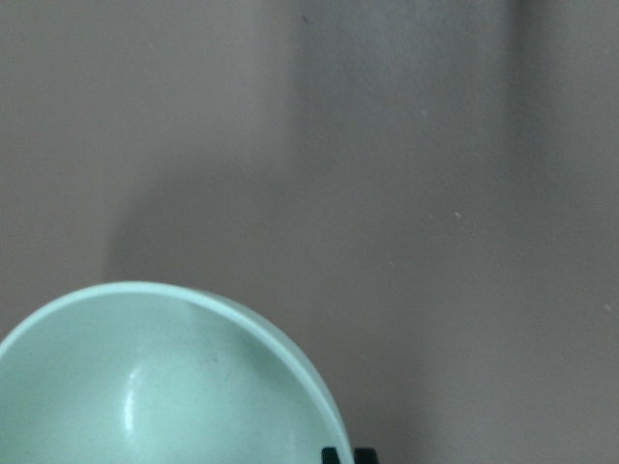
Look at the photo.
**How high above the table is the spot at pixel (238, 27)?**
Its height is 0.000 m.

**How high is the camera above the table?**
The camera is at 0.223 m.

